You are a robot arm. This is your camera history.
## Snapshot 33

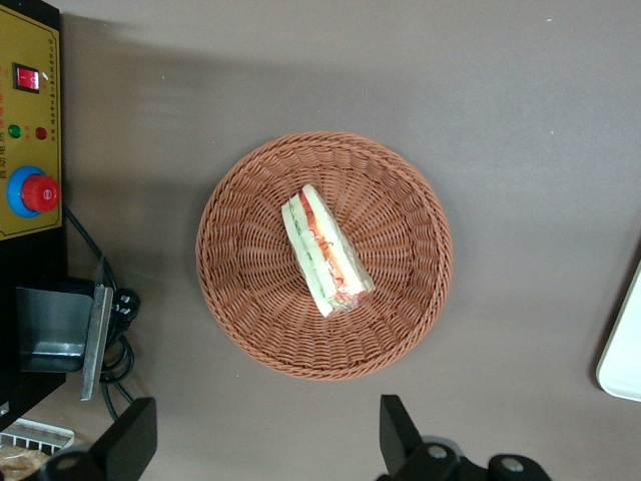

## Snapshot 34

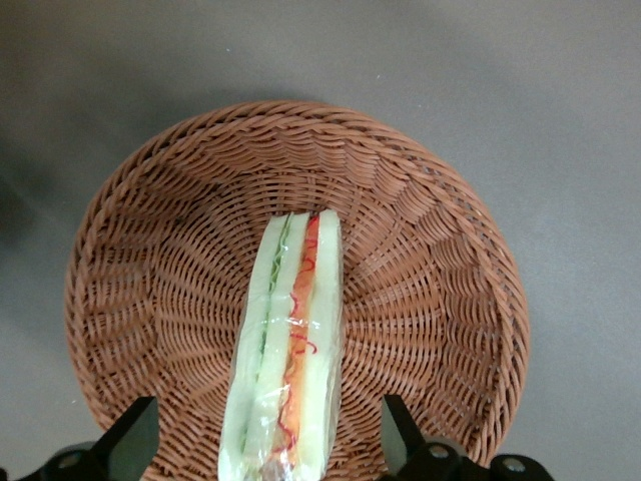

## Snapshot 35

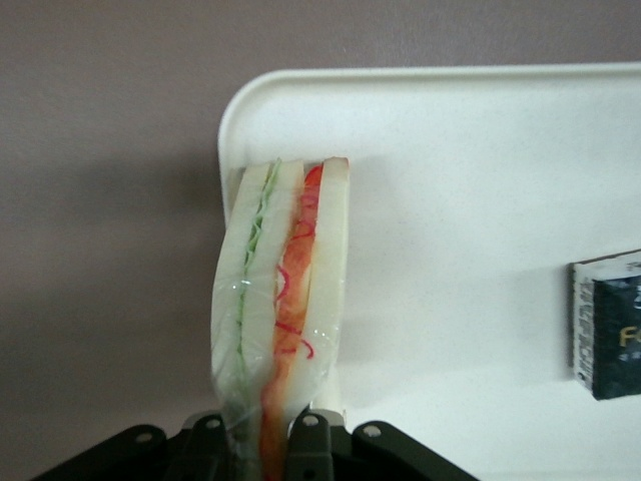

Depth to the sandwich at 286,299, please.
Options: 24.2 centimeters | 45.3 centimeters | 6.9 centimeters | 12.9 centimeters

12.9 centimeters

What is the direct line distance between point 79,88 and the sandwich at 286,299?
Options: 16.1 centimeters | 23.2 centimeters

16.1 centimeters

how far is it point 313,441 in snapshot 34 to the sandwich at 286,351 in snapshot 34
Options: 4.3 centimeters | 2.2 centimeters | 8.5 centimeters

4.3 centimeters

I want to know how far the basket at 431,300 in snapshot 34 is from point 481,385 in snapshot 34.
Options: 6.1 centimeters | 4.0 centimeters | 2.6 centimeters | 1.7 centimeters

6.1 centimeters

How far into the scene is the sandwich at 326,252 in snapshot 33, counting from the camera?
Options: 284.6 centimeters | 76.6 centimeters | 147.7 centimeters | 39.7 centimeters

39.7 centimeters

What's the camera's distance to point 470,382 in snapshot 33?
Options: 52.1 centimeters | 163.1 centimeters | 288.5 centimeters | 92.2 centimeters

52.1 centimeters

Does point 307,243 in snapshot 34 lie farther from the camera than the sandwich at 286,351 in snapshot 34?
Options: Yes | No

Yes

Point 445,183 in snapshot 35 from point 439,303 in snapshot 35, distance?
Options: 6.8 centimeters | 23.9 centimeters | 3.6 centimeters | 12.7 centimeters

6.8 centimeters

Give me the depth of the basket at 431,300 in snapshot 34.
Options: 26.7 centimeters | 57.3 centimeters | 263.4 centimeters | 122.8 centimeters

26.7 centimeters

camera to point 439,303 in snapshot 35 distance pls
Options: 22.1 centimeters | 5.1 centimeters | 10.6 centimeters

22.1 centimeters

